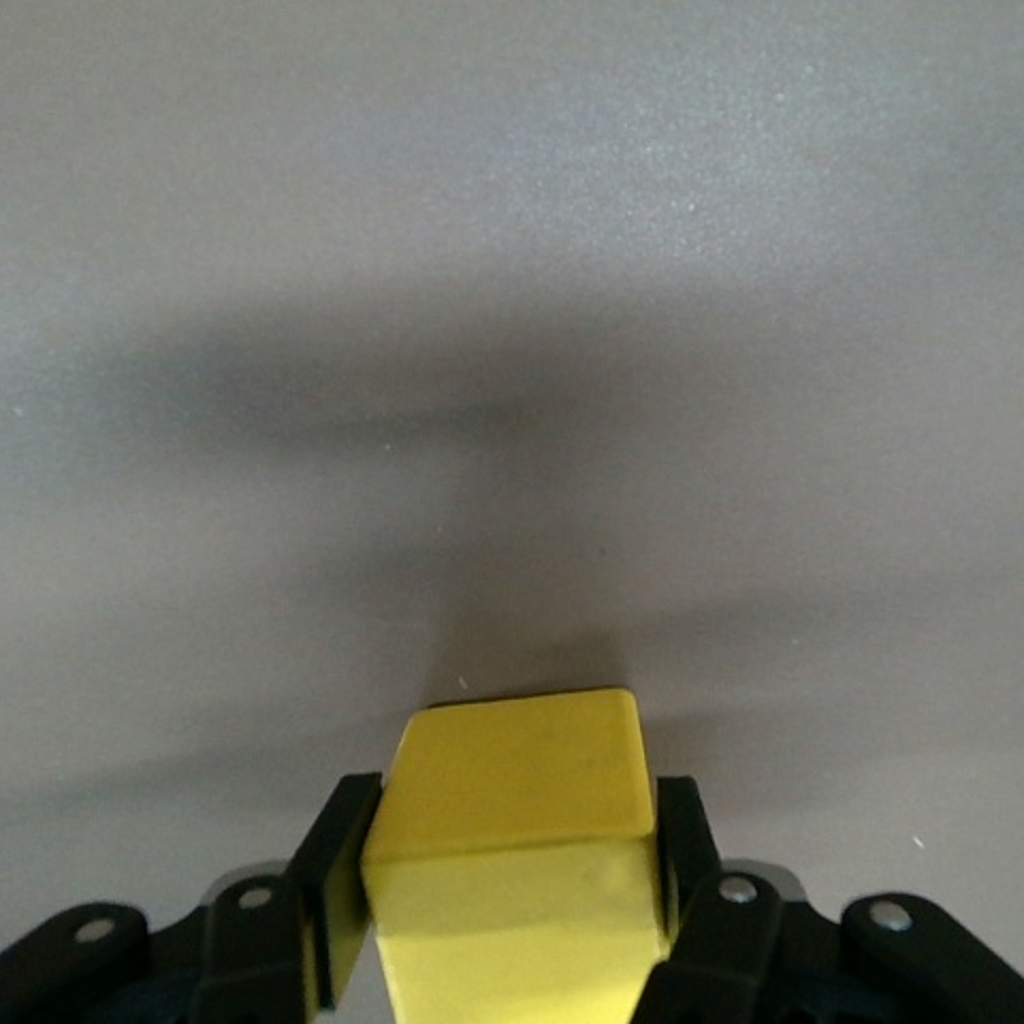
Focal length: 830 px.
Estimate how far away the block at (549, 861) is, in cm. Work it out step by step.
Actual size ≈ 4.9 cm
Edge pixels: (363, 881), (656, 851)
Size in the image = √((656 − 363)² + (881 − 851)²) = 295 px
Distance = focal length × actual size ÷ size in the image = 830 × 4.9 ÷ 295 = 13.8 cm
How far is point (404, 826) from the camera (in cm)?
14.3
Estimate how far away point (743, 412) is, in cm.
16.0
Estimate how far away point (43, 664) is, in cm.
17.6
